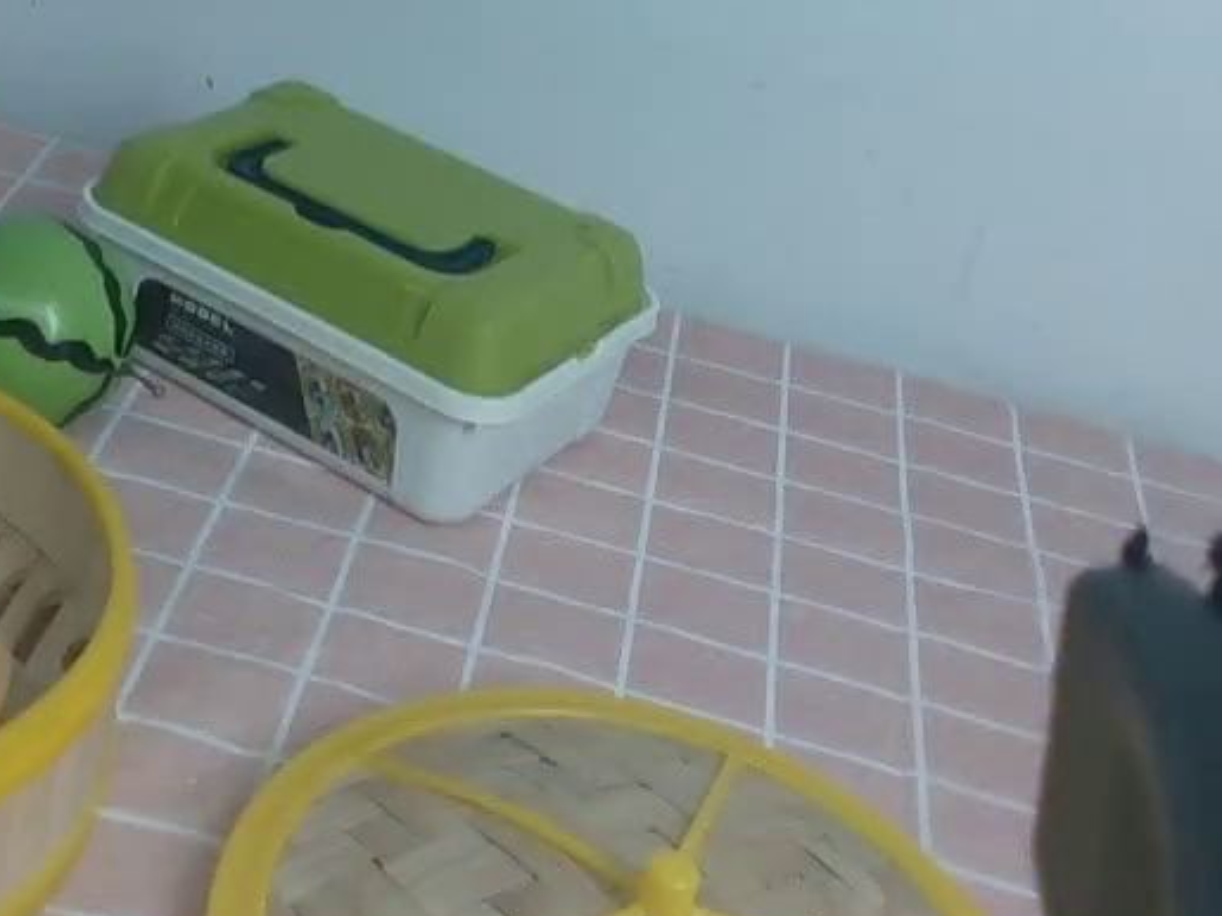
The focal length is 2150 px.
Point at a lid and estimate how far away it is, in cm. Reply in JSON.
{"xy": [473, 278], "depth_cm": 73.1}
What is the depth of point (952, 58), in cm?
86.5
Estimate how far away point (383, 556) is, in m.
0.732
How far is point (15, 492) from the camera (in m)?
0.655
